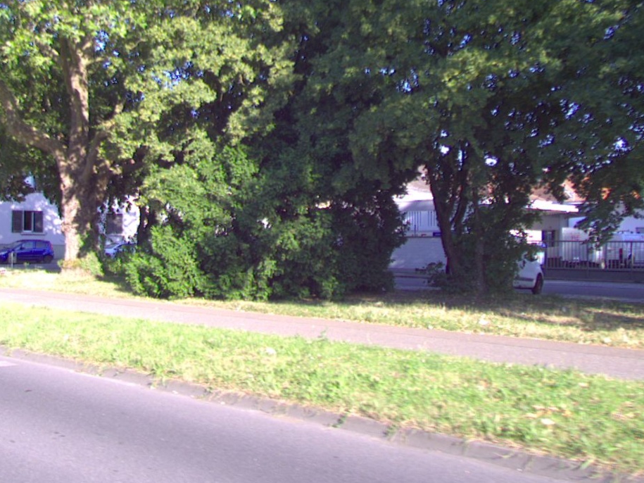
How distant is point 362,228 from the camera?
18.9 metres

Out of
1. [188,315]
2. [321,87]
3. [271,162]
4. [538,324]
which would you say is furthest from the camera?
[271,162]

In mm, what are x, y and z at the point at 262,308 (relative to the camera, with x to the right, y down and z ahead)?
(-1365, 1452, 15754)

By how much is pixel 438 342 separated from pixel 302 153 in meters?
6.50

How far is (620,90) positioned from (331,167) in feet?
21.0

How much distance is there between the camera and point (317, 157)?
52.6 ft

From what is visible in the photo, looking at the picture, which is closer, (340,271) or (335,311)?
(335,311)

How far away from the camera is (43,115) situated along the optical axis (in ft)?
99.1

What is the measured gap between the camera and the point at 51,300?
17364mm

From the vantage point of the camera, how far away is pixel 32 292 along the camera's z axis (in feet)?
66.4

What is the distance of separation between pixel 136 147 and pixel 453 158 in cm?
774

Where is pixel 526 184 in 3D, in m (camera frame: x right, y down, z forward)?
(4.85, -1.33, 17.27)

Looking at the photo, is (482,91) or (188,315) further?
(188,315)

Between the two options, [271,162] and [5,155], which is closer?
[271,162]

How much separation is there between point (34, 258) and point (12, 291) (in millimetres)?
25258

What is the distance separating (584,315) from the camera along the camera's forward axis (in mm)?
14510

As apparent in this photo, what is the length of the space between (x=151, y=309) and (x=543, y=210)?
31.1 ft

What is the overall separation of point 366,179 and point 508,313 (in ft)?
13.0

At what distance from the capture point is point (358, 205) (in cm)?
1789

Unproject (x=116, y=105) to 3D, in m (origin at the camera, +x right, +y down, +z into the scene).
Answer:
(-8.96, -5.72, 29.73)

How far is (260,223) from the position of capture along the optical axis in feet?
50.7

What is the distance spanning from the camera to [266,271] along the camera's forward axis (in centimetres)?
1591

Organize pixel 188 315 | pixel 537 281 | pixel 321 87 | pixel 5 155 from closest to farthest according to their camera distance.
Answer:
pixel 188 315 → pixel 321 87 → pixel 537 281 → pixel 5 155
